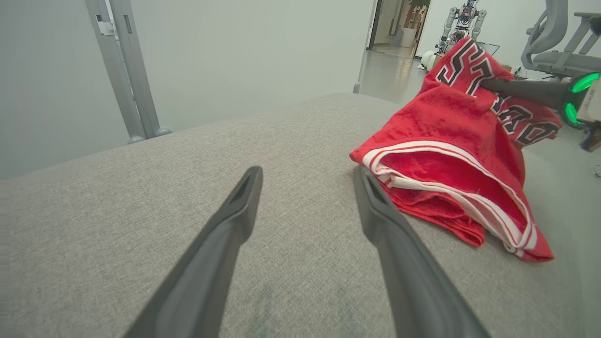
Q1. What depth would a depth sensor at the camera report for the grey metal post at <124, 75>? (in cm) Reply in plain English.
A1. Close to 49.4 cm.

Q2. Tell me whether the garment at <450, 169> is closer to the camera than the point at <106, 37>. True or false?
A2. True

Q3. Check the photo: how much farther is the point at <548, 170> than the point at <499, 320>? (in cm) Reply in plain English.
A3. Depth difference is 18.8 cm.

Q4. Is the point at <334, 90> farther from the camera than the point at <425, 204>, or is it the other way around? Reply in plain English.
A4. Farther: the point at <334, 90>

